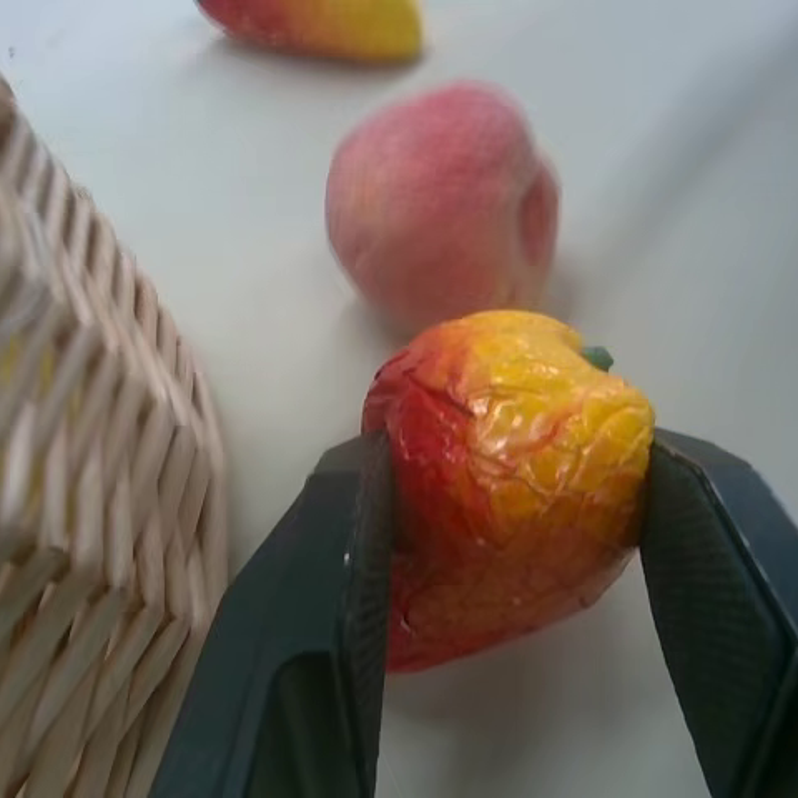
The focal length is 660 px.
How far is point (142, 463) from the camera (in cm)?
10.7
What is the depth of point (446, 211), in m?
0.148
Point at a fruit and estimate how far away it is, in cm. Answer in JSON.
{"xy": [509, 474], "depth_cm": 8.4}
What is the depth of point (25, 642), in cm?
8.5
